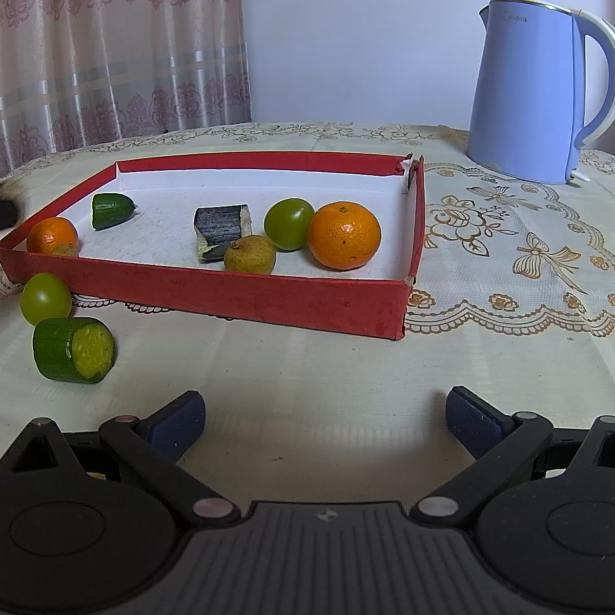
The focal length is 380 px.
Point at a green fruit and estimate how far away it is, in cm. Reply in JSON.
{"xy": [288, 220], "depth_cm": 23.6}
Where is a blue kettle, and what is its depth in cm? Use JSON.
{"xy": [527, 131], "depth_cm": 37.0}
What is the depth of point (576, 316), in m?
0.20
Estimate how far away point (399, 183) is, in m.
0.32
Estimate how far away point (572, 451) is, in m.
0.08
